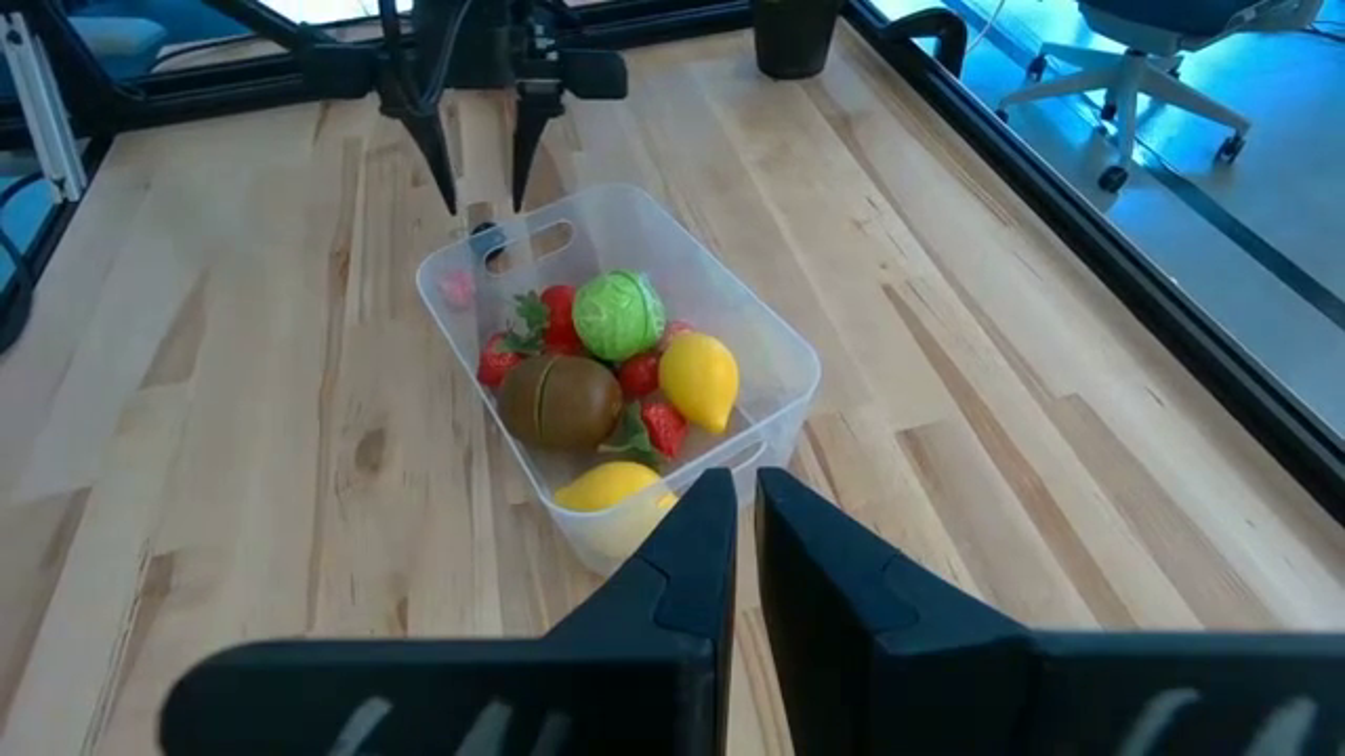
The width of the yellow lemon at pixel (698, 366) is 4 centimetres.
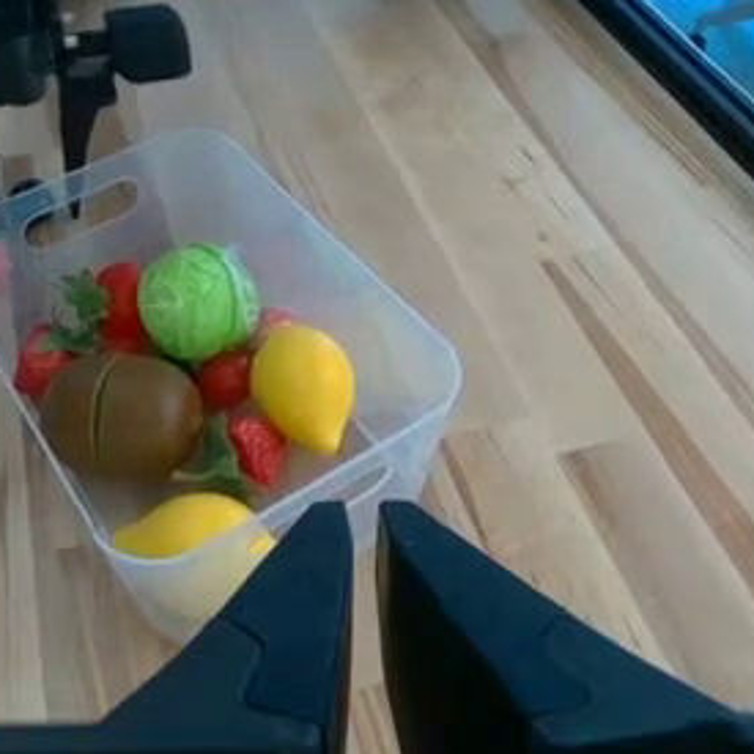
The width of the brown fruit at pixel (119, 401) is 7 centimetres.
